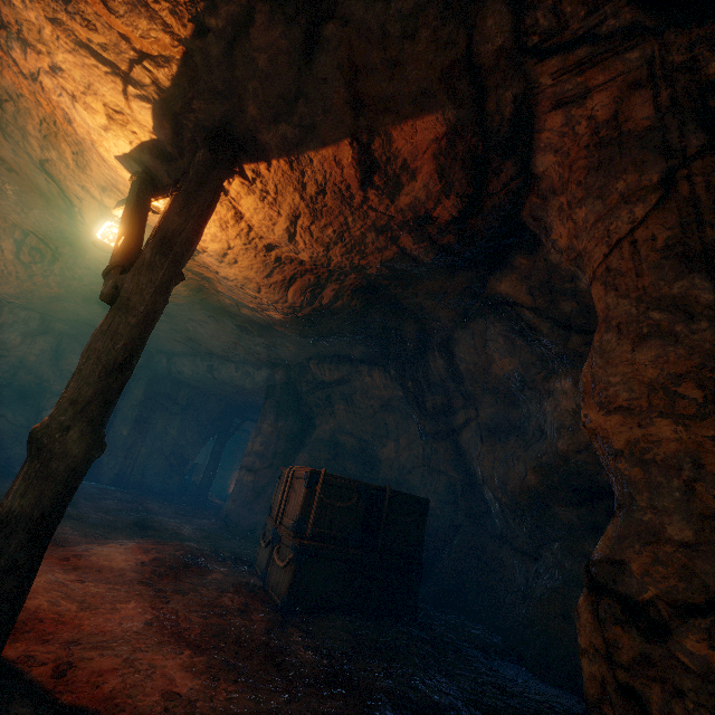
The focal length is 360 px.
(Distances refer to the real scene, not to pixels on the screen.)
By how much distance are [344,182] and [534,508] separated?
18.2 ft

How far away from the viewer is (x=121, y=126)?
4.14 meters

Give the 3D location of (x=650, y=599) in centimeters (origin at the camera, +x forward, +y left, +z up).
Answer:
(172, -141, -116)

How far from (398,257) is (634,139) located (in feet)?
9.74

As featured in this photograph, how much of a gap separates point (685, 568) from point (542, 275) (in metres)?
3.89

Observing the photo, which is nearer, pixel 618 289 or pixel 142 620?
pixel 618 289

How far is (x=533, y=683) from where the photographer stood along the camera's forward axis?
4.05m

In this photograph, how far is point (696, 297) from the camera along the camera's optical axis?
2.22 meters

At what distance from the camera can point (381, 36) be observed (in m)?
2.91

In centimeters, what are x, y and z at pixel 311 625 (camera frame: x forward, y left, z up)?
(414, 54, -310)

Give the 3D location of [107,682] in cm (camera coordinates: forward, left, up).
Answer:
(232, 162, -211)

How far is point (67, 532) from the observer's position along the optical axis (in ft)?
19.0

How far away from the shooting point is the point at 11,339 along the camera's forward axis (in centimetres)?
1127

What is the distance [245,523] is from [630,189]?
11.0m

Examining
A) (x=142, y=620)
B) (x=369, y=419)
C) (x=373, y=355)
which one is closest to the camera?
(x=142, y=620)

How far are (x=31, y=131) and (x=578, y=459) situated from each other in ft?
29.0

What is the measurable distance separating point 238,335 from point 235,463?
44.7ft

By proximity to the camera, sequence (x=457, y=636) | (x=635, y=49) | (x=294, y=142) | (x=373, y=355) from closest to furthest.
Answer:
(x=635, y=49)
(x=294, y=142)
(x=457, y=636)
(x=373, y=355)

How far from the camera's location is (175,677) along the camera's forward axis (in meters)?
2.53

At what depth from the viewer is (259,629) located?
3709mm

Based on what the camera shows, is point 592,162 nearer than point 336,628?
Yes

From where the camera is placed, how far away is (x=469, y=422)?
8.30m

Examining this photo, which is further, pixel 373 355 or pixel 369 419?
pixel 369 419
